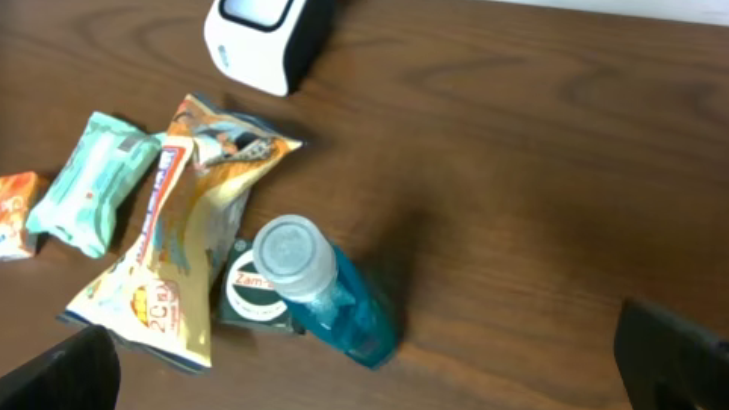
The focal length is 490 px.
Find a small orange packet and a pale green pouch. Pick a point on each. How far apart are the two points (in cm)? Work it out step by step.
Small orange packet: pixel (0, 241), depth ≈ 41.0 cm
Pale green pouch: pixel (74, 214), depth ≈ 40.2 cm
Offset in the image plane ≈ 7.2 cm
Depth offset = 41.0 - 40.2 = 0.8 cm
Distance = sqrt(offset in the image plane^2 + depth offset^2) = sqrt(7.2^2 + 0.8^2) = 7.2 cm
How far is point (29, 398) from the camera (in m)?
0.069
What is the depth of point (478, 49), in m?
0.450
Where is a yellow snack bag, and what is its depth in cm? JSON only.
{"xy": [145, 298], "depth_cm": 31.4}
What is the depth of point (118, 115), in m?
0.486
